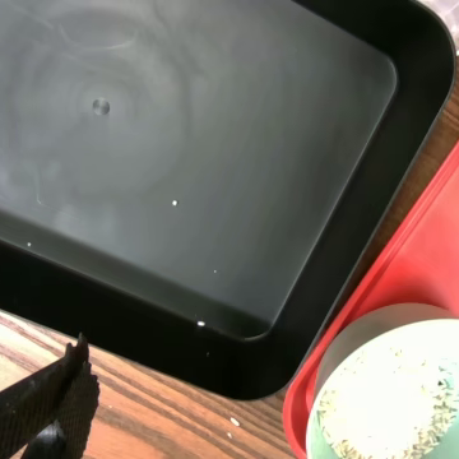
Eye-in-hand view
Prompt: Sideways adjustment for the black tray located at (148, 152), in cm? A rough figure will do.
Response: 7 cm left.

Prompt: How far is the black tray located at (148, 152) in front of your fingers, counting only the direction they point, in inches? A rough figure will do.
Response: 5 in.

